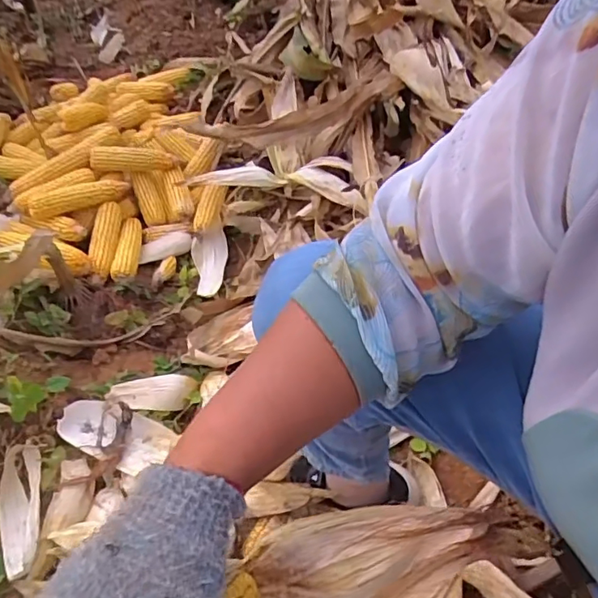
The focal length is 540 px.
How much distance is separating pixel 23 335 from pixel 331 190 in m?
0.646

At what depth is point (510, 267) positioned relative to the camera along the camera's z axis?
0.926 ft

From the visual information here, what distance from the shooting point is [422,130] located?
1.119m

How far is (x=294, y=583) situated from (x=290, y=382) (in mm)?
138

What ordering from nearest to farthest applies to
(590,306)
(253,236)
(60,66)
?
(590,306)
(253,236)
(60,66)

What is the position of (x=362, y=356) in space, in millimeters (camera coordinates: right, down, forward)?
(40, 36, 336)

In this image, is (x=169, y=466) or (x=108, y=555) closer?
(x=108, y=555)

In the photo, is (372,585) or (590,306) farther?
(372,585)

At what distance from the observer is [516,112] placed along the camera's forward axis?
0.244 meters

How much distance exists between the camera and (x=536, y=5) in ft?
4.727

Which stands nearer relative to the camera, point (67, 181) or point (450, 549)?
point (450, 549)

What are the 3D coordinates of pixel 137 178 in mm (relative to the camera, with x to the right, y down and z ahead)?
(-376, -280, 1252)

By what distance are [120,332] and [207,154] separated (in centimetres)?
50.1

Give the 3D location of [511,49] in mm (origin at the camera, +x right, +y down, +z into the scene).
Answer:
(577, -678, 1459)

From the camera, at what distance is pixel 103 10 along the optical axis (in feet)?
7.571

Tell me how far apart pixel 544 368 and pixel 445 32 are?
145.7 cm

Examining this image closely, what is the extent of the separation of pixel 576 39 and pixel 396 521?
298 millimetres

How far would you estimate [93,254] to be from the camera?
3.602ft

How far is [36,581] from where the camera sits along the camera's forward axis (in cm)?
62.9

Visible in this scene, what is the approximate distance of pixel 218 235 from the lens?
1189mm

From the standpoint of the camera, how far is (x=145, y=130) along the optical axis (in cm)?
136.2

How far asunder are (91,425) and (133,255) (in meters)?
0.435

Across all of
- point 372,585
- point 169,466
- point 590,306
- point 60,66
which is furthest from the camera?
point 60,66
